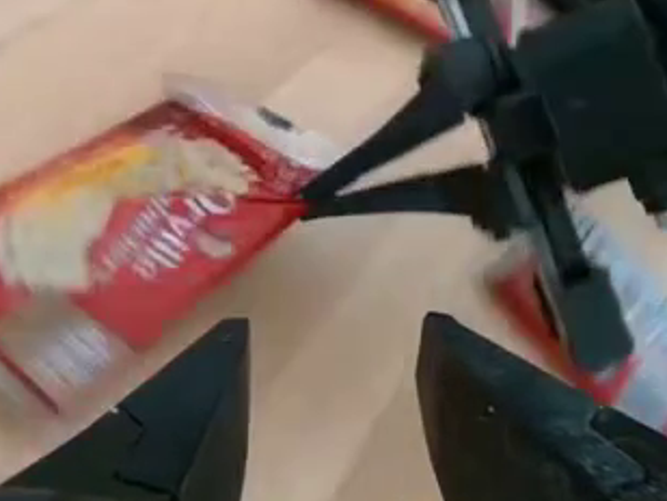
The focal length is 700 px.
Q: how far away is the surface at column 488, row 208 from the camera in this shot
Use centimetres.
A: Roughly 25.5 centimetres.
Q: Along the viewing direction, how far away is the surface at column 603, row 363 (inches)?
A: It's about 10.0 inches away.
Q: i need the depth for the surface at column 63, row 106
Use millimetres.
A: About 295 millimetres.
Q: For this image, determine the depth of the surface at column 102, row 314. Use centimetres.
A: 24.2 centimetres from the camera.
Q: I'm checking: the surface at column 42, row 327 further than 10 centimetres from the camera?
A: yes
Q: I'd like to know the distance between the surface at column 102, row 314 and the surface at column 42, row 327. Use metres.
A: About 0.021 metres.
